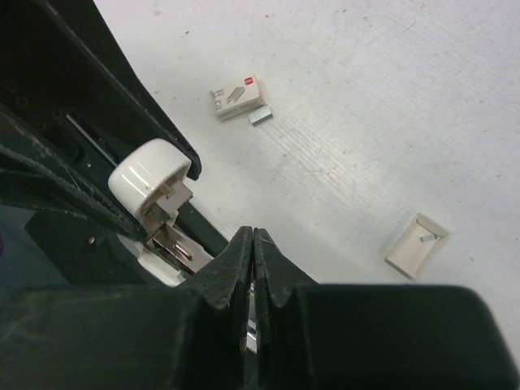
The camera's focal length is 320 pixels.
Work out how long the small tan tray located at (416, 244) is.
close to 0.055 metres
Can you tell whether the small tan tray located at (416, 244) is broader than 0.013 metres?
yep
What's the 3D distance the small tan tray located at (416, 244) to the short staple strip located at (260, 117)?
About 0.197 metres.
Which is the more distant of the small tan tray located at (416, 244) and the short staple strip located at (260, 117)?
The short staple strip lies farther out.
